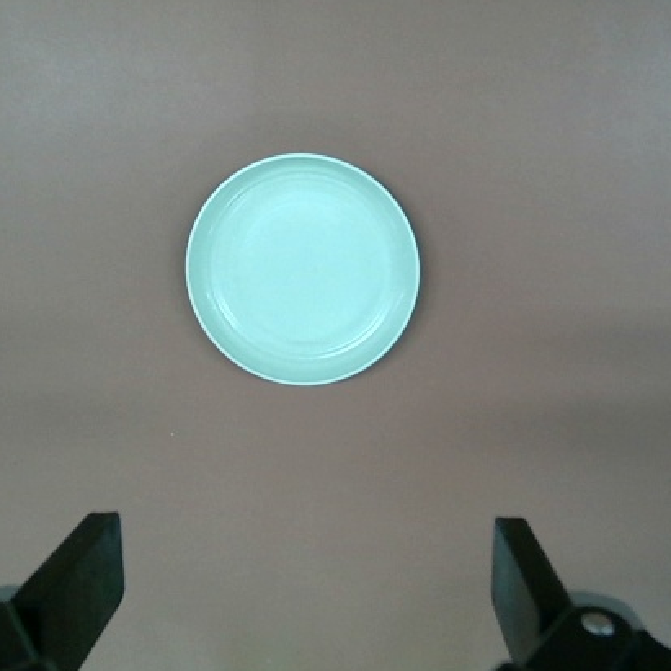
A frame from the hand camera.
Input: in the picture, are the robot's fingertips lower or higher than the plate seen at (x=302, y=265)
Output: Lower
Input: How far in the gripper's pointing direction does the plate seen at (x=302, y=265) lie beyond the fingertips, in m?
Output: 0.399 m
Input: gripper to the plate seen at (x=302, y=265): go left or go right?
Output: Left
